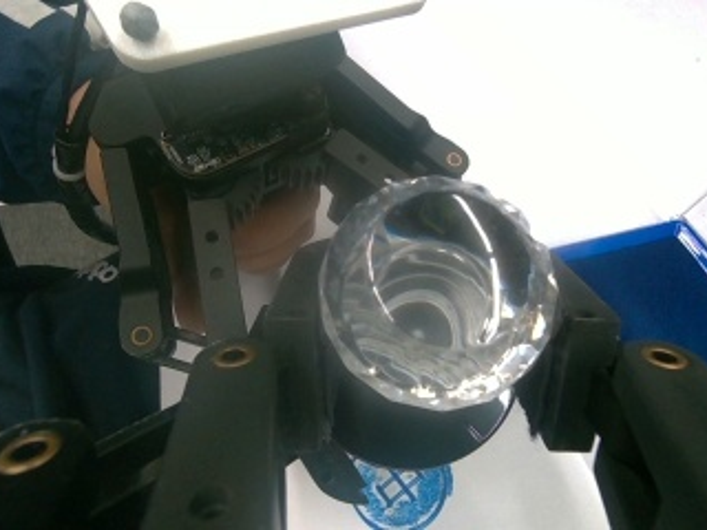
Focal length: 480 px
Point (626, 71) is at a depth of 356mm.
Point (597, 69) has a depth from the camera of 358mm.
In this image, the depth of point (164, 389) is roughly 221mm.
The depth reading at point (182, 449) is 57mm.
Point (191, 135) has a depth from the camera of 130mm.
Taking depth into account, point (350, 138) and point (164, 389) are 149mm apart.
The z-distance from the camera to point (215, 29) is 84mm.
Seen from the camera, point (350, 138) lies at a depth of 143mm.
